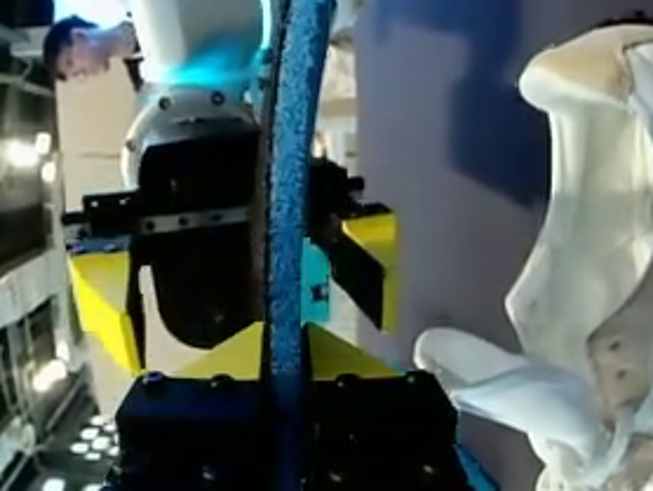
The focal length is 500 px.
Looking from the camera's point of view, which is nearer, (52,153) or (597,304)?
(597,304)

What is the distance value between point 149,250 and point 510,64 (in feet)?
1.128

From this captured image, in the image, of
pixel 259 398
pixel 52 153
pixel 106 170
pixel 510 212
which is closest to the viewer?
pixel 259 398

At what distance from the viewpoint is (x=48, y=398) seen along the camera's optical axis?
21.836 feet

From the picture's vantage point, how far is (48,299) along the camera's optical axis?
649.3cm

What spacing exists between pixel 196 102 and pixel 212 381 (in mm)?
237

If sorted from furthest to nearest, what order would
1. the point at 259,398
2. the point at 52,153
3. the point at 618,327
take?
the point at 52,153
the point at 618,327
the point at 259,398

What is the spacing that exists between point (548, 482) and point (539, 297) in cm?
9.8

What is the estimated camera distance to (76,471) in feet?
20.077

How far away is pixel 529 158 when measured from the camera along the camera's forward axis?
0.390 m

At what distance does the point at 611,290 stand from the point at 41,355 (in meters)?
7.875

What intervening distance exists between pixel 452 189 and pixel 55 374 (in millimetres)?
7747

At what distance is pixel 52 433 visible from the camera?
21.131 ft

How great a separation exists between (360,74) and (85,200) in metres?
0.858

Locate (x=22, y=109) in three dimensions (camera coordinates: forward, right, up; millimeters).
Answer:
(5777, -4224, 1714)

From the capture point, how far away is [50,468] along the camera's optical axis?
6030mm

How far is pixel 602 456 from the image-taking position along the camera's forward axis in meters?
0.167

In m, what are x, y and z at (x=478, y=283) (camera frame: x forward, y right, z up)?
(0.504, 0.157, -0.044)

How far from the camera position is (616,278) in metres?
0.237

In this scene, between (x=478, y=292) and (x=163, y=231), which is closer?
(x=163, y=231)

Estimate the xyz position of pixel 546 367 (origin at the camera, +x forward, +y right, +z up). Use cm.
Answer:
(15.1, 7.2, -4.3)

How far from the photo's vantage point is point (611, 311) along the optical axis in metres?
0.239

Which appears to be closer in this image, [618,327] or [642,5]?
[618,327]
